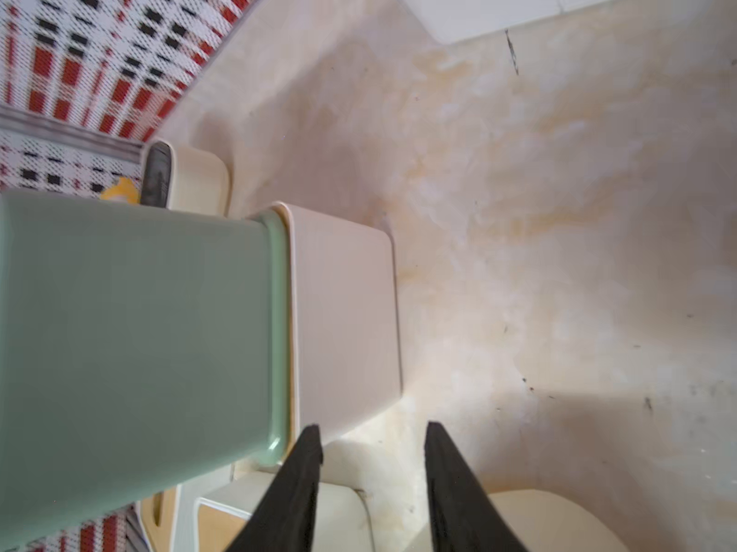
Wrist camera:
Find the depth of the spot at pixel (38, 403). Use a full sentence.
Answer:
The distance from the camera to the spot at pixel (38, 403) is 3.6 in.
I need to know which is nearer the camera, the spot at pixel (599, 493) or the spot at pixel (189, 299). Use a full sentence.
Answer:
Looking at the spot at pixel (599, 493) and the spot at pixel (189, 299), what sits nearer the lens is the spot at pixel (189, 299).
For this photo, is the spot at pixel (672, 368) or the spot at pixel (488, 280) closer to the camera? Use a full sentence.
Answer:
Of the spot at pixel (672, 368) and the spot at pixel (488, 280), the shallower in depth is the spot at pixel (672, 368).
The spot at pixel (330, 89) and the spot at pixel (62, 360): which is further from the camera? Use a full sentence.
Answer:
Between the spot at pixel (330, 89) and the spot at pixel (62, 360), the more distant from the lens is the spot at pixel (330, 89).
